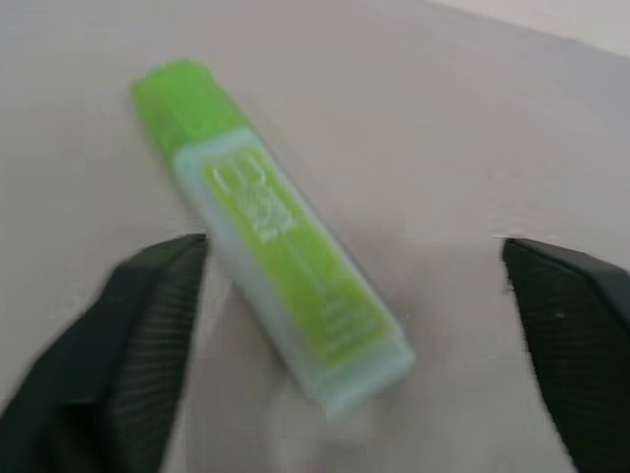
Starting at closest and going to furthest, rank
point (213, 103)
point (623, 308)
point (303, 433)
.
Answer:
point (623, 308) → point (303, 433) → point (213, 103)

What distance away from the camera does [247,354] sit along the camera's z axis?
0.113m

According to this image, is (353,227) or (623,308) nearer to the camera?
(623,308)

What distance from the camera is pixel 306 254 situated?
113mm

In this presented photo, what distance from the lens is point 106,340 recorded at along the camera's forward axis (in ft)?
0.211

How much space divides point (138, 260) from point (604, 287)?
2.82 inches

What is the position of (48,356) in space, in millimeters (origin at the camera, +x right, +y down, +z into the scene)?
(-34, 15, 64)

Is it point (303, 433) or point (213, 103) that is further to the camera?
point (213, 103)

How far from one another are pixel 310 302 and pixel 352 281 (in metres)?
0.011

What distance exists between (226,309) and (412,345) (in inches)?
1.75

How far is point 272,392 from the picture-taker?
0.108m

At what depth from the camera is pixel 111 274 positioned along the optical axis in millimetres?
76

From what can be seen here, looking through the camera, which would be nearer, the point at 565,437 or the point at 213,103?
the point at 565,437

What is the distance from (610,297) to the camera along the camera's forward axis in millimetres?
68

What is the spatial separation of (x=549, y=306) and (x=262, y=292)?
57 millimetres

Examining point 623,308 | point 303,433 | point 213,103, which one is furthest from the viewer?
point 213,103

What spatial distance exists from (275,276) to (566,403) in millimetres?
61

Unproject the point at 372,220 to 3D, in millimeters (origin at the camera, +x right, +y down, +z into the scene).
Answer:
(15, -4, 133)

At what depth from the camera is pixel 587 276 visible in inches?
2.87

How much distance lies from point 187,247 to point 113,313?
25 millimetres

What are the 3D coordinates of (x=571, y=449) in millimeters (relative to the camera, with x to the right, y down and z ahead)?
(40, 33, 76)

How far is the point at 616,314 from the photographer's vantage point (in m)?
0.066

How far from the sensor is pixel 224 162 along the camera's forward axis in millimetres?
125
